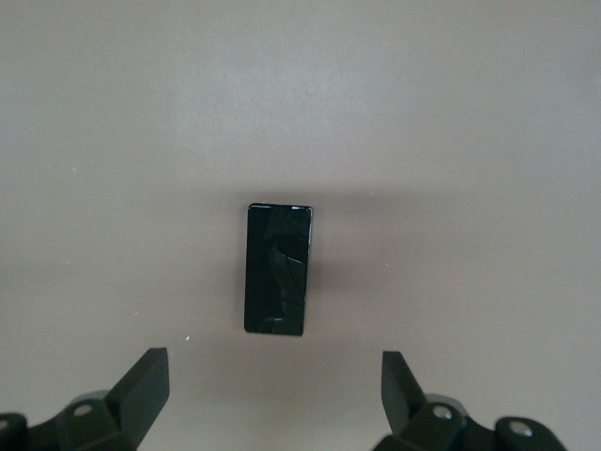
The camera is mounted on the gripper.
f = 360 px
How wide do my fingers need to spread to hold the phone? Measure in centimeters. Just the number. -> 7.0
Estimate how far from the lens the phone is. Measure in centimeters. Just the number. -> 42.0
